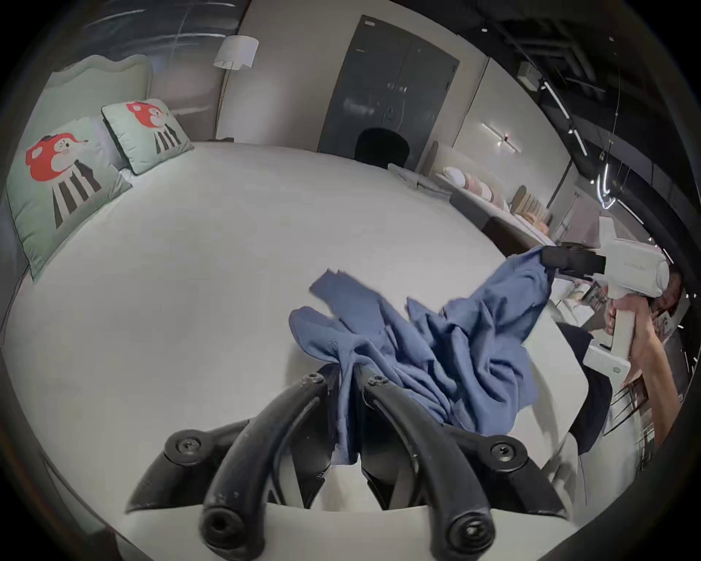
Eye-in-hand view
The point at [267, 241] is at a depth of 1.1 feet.
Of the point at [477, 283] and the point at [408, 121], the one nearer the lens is the point at [477, 283].
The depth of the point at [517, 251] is 4.4 feet.
